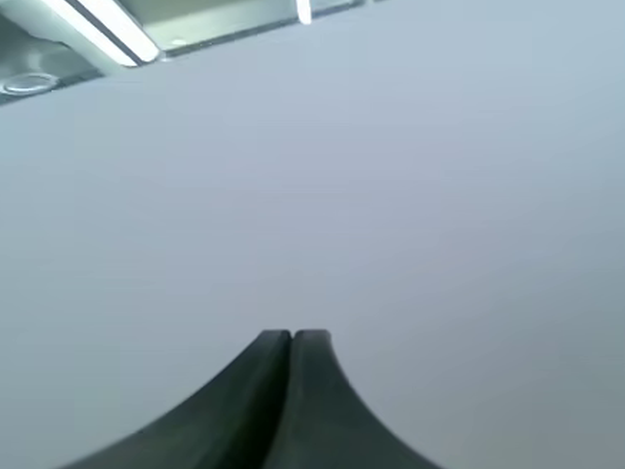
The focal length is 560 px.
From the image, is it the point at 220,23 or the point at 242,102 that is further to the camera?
the point at 220,23

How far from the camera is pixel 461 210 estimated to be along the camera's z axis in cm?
53.8

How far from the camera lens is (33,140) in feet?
1.84

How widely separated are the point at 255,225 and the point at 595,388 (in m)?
0.37

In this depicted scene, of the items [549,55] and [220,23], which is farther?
[220,23]

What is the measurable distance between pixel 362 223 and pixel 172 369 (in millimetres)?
233

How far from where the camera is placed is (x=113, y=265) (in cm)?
55.6

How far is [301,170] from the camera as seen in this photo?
0.55 meters

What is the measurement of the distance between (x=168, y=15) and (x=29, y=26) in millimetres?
850

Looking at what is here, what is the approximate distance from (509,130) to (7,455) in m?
0.58

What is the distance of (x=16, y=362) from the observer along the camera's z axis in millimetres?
562

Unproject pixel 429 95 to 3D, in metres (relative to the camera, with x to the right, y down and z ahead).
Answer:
(0.115, -0.137, 0.536)

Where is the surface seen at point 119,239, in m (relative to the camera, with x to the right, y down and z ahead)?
(-0.186, 0.005, 0.556)

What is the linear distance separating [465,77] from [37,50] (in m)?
3.92

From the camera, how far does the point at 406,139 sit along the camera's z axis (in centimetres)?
53.8

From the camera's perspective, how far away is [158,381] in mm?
554

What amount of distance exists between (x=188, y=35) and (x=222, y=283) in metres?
3.68

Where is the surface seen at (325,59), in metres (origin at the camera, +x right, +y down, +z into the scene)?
(0.013, -0.171, 0.541)

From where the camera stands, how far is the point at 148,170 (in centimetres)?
55.4

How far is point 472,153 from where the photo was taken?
0.54 m
